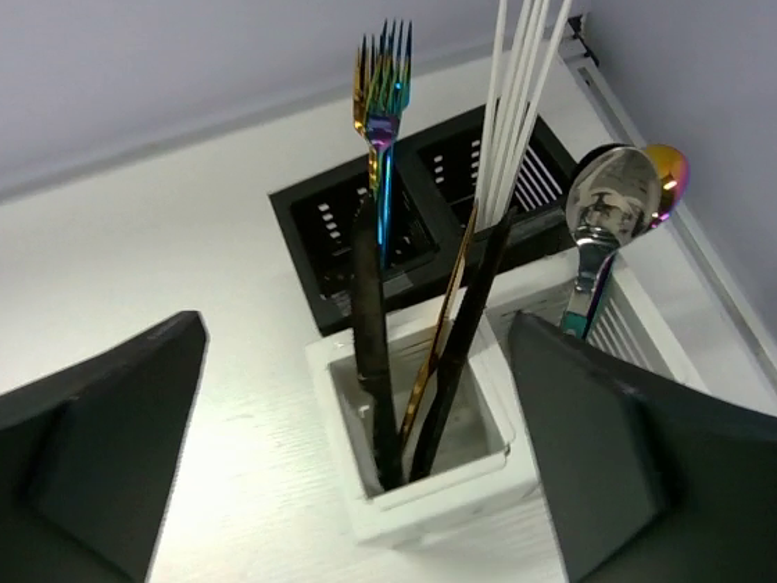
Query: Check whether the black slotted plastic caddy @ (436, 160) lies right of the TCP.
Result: Yes
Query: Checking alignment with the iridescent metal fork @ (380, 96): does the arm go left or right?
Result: right
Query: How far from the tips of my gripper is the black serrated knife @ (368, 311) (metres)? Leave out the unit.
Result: 0.139
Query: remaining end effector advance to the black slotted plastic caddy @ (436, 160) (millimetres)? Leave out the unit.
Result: 215
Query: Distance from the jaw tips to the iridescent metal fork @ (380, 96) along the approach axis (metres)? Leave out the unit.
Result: 0.209
